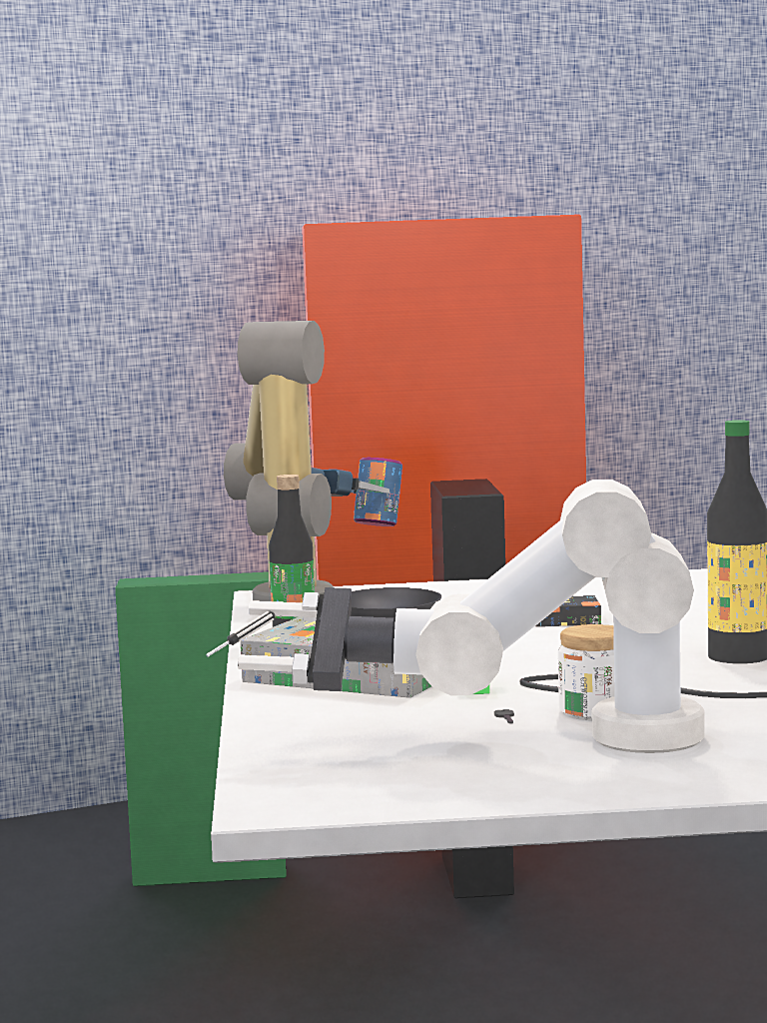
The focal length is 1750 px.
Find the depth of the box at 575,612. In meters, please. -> 2.45 metres from the camera.
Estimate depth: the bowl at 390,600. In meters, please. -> The camera is 2.59 metres from the bowl at 390,600.
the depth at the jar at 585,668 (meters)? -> Approximately 1.95 metres.
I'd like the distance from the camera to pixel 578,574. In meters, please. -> Roughly 1.83 metres.
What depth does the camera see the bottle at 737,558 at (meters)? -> I'd say 2.18 metres.
